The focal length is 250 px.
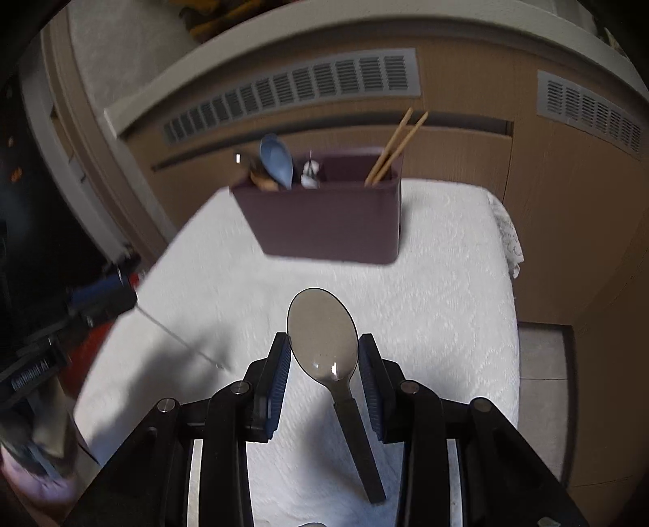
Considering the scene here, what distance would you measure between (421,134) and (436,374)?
0.34m

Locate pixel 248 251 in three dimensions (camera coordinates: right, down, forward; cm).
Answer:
(-10.8, -3.4, 35.1)

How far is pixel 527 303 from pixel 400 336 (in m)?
0.56

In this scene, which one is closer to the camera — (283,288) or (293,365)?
(293,365)

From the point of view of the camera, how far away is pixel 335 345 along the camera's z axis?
130 mm

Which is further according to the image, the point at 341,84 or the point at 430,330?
the point at 341,84

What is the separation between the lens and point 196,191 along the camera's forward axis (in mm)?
599

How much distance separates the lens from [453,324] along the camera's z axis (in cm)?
21.2

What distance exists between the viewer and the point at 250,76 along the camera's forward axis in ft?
1.06

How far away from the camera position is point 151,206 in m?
0.66

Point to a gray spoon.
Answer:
[323, 339]

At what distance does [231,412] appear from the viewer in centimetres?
6.5

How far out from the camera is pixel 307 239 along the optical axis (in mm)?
282

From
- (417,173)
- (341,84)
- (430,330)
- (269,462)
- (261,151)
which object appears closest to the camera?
(269,462)

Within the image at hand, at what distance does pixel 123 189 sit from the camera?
0.55 m

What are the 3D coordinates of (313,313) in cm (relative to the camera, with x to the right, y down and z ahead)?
(-0.6, 2.3, 14.6)

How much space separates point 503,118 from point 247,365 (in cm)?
47.9

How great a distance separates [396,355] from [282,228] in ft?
0.60
